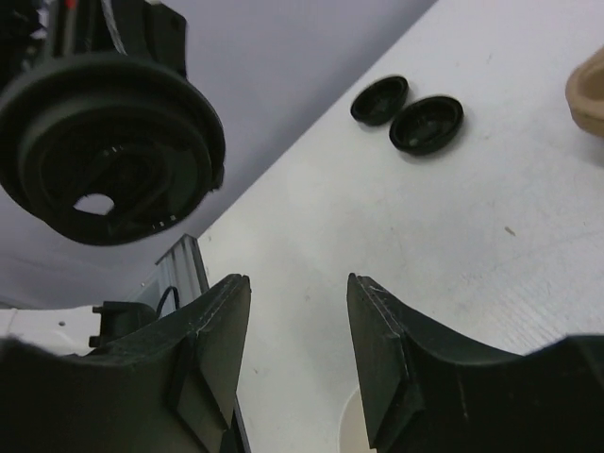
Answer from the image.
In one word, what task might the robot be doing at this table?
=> Unclear
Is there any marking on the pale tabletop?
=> Yes, there is a small dark mark and a faint line on it.
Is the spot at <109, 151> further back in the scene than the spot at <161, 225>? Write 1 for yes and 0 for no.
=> 0
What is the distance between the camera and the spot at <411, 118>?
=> 48.4 centimetres.
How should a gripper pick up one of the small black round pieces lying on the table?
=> Close the fingers gently on opposite sides of its rim, keeping clear of the other black piece beside it.
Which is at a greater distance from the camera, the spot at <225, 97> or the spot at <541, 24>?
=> The spot at <225, 97>.
